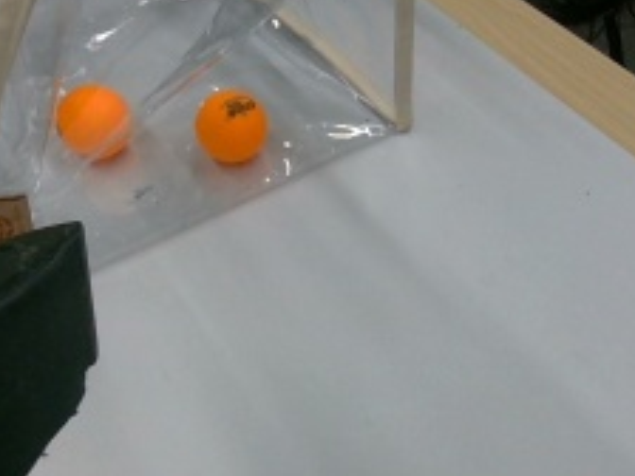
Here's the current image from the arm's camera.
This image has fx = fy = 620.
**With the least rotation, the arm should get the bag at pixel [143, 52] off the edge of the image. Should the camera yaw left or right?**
right

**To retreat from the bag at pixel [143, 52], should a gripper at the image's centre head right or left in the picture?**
right

